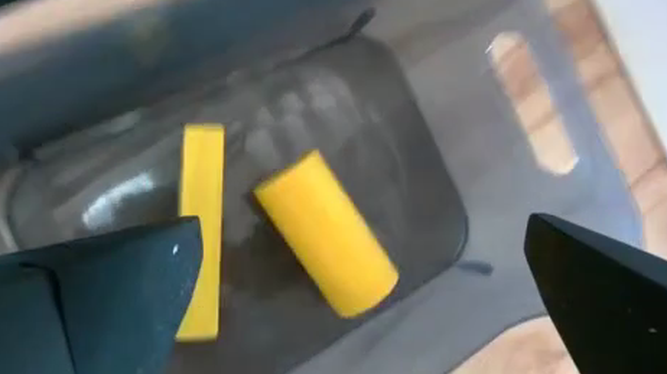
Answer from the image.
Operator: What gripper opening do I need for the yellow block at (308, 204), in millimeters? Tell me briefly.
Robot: The width of the yellow block at (308, 204) is 27 millimetres.
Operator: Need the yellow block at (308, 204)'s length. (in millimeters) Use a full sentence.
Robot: The true length of the yellow block at (308, 204), not its pixel size, is 60 millimetres.
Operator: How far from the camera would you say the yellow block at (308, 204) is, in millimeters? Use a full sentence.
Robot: Judging by eye, the yellow block at (308, 204) is 170 millimetres from the camera.
